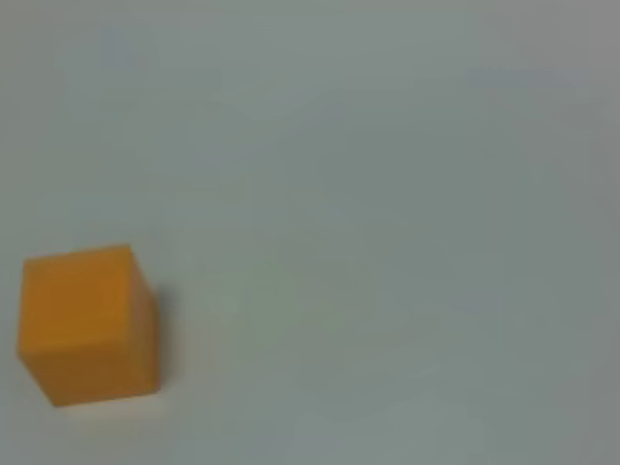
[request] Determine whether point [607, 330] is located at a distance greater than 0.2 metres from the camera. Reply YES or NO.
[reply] YES
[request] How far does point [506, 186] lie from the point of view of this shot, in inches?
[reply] 15.9 inches, roughly.
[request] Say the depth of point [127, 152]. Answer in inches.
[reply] Close to 17.1 inches.
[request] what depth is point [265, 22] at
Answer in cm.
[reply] Approximately 47.1 centimetres.
